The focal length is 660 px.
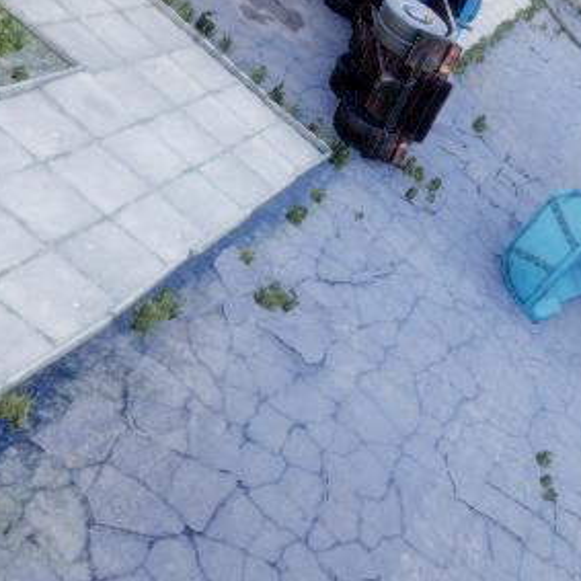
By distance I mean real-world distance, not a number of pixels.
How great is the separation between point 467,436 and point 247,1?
1082 cm

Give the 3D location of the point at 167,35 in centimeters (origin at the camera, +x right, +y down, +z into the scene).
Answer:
(-201, -443, 1277)

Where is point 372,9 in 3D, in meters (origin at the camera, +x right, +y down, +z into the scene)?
(1.96, -6.19, 15.18)

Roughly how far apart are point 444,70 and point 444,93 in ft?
1.44

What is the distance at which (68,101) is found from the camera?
10.2 metres

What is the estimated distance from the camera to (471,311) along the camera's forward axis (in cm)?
1217

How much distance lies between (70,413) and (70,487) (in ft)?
2.53

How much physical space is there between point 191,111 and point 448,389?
621 centimetres

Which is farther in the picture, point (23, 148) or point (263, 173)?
point (263, 173)

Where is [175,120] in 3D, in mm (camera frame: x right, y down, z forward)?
(-1687, -2637, 11275)

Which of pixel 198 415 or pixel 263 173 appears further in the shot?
pixel 263 173

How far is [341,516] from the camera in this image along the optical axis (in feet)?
25.4

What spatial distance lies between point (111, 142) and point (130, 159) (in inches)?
13.1

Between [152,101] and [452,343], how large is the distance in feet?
20.4

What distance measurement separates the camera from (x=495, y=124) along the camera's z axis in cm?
1939

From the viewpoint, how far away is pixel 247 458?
304 inches

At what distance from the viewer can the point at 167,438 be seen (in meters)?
7.42

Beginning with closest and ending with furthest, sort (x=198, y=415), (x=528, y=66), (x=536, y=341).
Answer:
(x=198, y=415)
(x=536, y=341)
(x=528, y=66)

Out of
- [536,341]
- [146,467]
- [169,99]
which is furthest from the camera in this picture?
[536,341]

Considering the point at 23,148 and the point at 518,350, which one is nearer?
the point at 23,148

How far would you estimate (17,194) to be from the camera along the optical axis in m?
8.67

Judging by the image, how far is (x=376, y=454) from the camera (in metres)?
8.67

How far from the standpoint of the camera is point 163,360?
809cm
